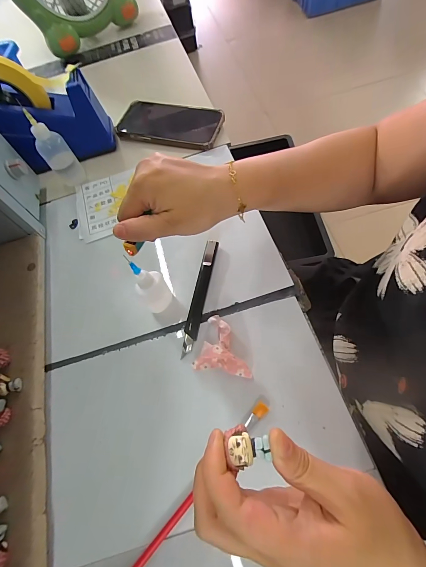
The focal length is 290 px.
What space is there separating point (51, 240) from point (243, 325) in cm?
28.8

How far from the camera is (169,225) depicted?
23.1cm

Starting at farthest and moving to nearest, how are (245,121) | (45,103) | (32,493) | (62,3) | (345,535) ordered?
(245,121) > (62,3) > (45,103) > (32,493) > (345,535)

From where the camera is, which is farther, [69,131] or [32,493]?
[69,131]

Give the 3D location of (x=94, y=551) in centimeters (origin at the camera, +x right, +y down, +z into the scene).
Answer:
(-10.1, 22.9, 24.8)

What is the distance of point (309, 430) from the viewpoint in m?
0.265

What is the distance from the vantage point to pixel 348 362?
0.277 m

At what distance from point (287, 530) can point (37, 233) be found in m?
0.411

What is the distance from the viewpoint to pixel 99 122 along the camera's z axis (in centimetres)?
42.8

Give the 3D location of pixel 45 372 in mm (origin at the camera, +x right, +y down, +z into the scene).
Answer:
(-183, 97, 317)

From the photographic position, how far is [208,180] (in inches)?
9.37

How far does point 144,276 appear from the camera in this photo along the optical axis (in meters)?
0.279

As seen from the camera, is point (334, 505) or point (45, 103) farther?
point (45, 103)

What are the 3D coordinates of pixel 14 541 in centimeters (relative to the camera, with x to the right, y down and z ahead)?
(-16.6, 21.5, 24.3)

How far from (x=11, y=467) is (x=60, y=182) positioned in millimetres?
373

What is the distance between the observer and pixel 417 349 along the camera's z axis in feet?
0.679

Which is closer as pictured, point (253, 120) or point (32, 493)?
point (32, 493)

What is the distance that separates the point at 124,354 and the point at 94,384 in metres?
0.042

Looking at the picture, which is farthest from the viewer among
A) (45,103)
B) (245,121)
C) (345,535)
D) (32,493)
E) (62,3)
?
(245,121)

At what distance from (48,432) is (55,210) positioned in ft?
0.984

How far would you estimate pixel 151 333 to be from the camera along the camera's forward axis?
324 mm

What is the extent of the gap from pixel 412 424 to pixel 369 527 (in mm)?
96

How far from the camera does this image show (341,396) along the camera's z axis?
28.0cm
